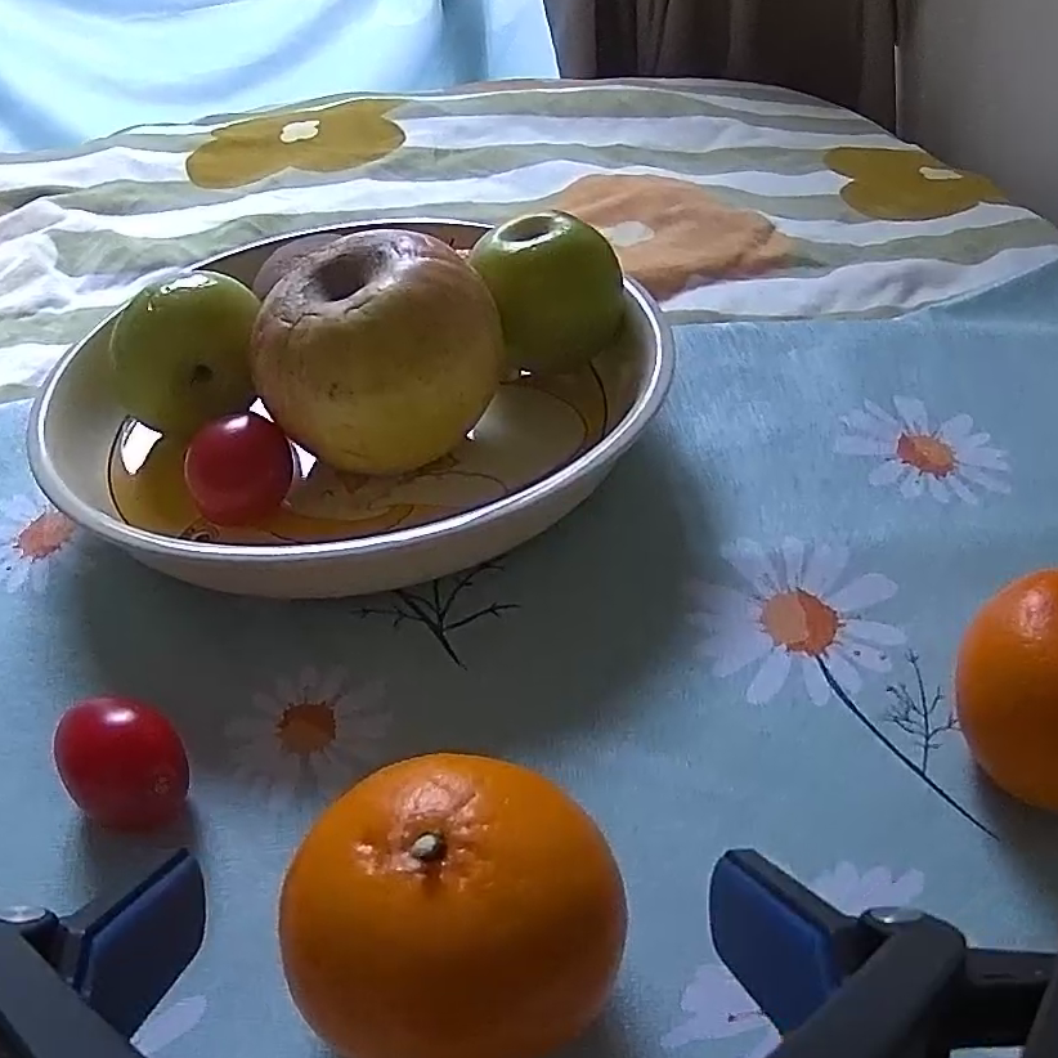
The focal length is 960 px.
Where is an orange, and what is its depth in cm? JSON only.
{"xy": [449, 904], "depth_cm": 14.3}
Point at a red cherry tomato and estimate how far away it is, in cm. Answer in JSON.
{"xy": [120, 758], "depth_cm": 19.8}
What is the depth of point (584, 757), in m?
0.22
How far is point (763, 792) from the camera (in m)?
0.20
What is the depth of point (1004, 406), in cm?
30.1
